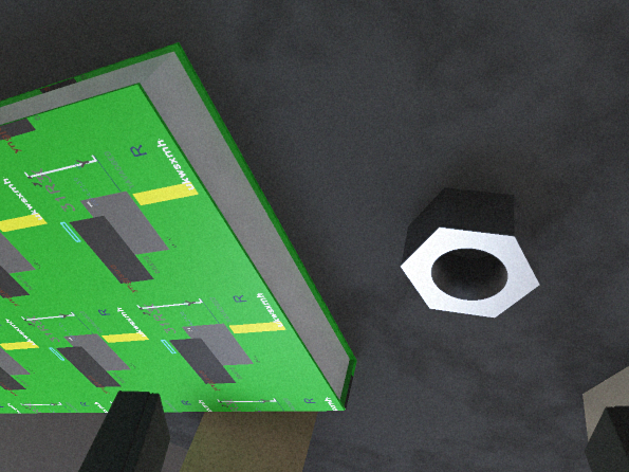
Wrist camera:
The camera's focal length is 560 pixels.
To bring the tool in line with the book, nudge it left.
Centering the tool tip on the nut calls for a sideways translation of 2.9 cm right.
Counting only the direction the gripper points, the book is ahead of the jaw tips by 6.4 cm.
The forward distance from the fingertips along the gripper's pointing direction to the nut is 6.1 cm.
